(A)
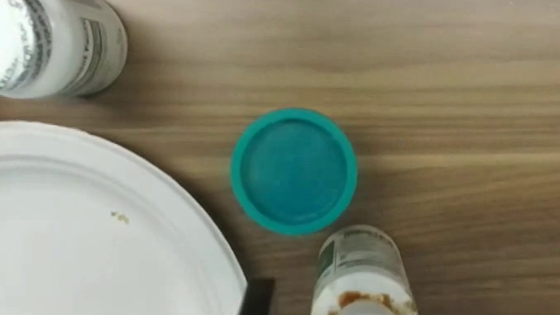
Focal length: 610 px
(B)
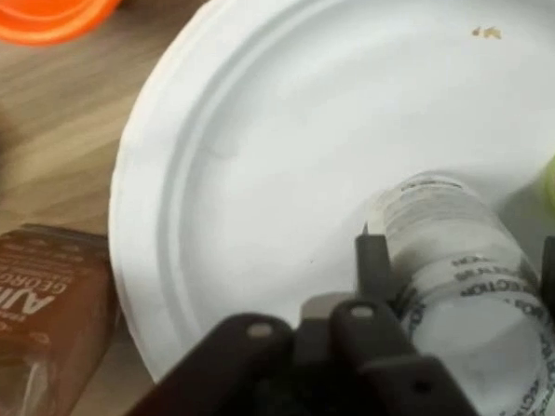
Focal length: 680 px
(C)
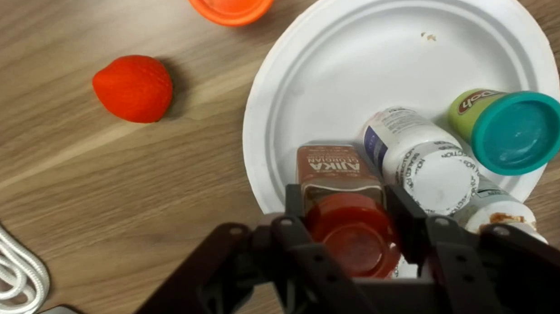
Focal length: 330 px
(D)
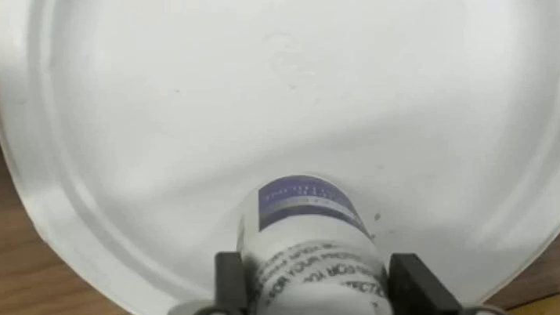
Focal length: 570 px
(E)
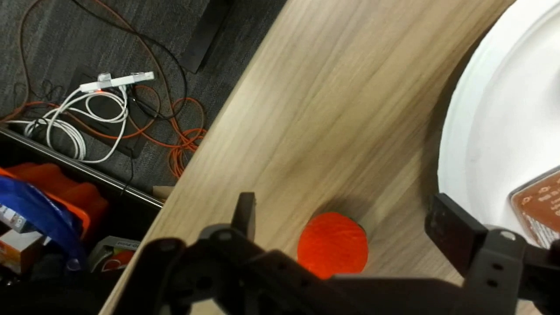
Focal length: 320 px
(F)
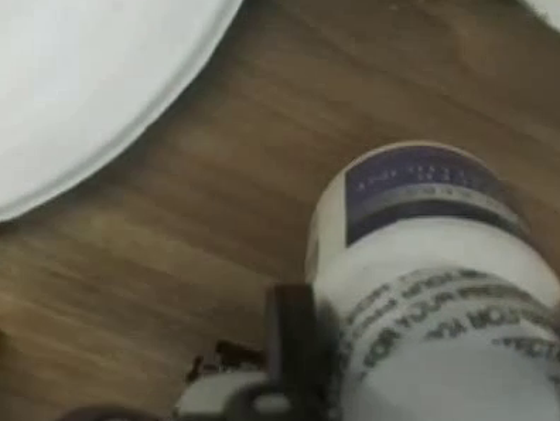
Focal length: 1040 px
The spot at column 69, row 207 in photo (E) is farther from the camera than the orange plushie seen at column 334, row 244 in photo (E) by 88.4 centimeters.
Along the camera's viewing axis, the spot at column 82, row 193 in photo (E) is 117.1 centimeters out.
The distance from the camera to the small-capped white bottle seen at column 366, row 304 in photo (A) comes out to 21.2 centimeters.
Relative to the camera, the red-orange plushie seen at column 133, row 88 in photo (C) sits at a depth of 20.1 centimeters.
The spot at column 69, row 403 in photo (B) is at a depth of 21.3 centimeters.
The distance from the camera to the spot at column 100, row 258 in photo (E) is 121.8 centimeters.
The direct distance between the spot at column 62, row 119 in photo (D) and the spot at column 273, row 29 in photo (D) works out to 8.4 centimeters.
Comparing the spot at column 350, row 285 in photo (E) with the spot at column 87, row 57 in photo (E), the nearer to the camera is the spot at column 350, row 285 in photo (E).
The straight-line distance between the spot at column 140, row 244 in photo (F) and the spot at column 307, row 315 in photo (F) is 10.9 centimeters.
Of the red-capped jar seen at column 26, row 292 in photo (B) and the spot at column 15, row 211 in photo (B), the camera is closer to the red-capped jar seen at column 26, row 292 in photo (B).
